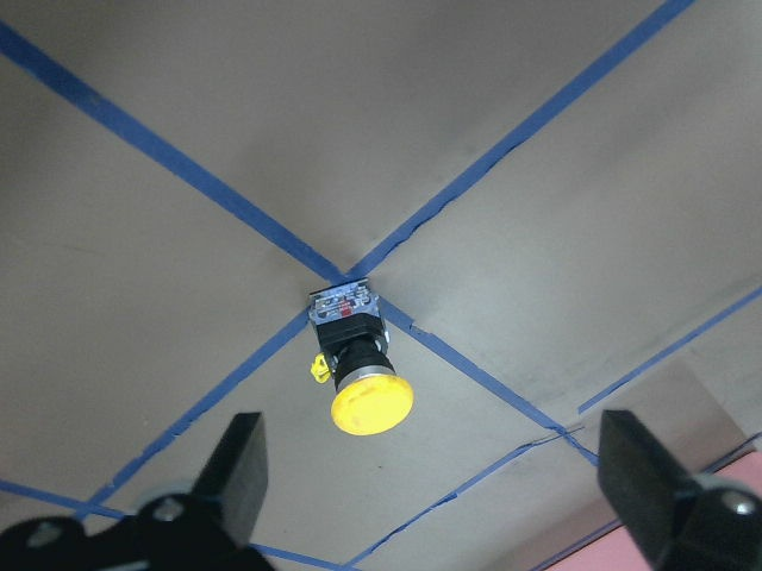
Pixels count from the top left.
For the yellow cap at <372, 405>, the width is 3.5 cm.
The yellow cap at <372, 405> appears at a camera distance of 23.4 cm.
